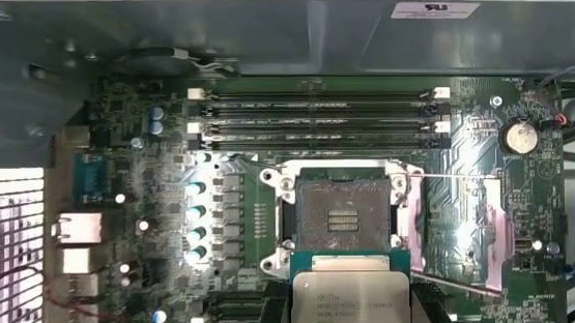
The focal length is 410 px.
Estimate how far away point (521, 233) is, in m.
0.262
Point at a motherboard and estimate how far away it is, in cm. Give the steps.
Location: (210, 182)
Endpoints: (61, 222), (562, 200)
Size in the image = sqrt((562 - 61)^2 + (222 - 200)^2) = 501 px
Real size: about 30.3 cm
Distance from the camera = focal length * real size / size in the image = 410 * 30.3 / 501 = 24.8 cm
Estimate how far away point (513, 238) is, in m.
0.260
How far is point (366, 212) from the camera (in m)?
0.257
